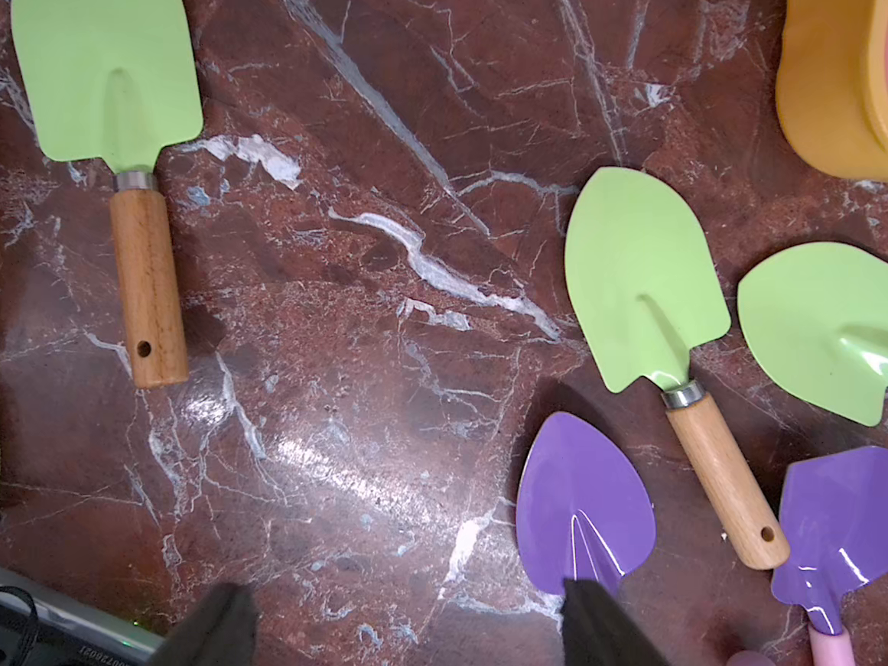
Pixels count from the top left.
Prompt: how far left-right is the purple shovel relative to the hand
Report lengths in meters. Number only. Use signs: + is right.
Response: 0.093

Prompt: Report the distance the purple shovel lies ahead of the fingertips along the gripper's heading. Report lengths in meters. Number only.
Response: 0.130

